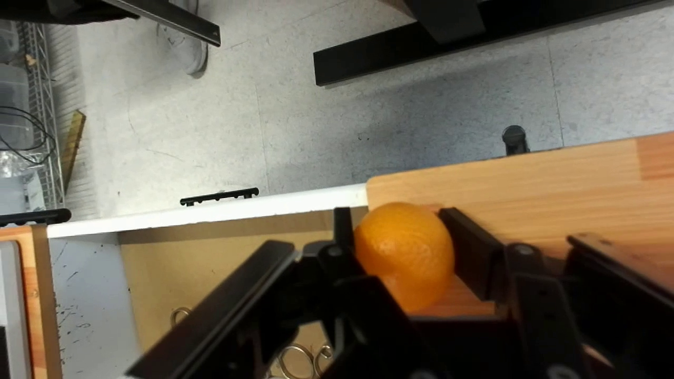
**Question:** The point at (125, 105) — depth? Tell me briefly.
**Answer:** Estimated at 112.4 cm.

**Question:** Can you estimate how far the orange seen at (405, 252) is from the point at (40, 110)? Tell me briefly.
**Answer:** Somewhere around 160.1 cm.

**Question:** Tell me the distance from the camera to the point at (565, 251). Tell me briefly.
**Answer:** Close to 14.9 cm.

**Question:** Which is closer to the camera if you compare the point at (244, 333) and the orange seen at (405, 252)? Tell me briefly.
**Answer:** The point at (244, 333), by the look of it.

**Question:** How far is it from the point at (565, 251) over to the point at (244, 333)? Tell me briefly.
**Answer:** My estimate is 12.5 cm.

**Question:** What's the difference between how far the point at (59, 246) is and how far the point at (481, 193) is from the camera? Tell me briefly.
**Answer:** Depth difference is 21.1 cm.

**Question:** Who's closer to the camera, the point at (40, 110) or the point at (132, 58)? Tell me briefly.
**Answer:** It's the point at (132, 58).

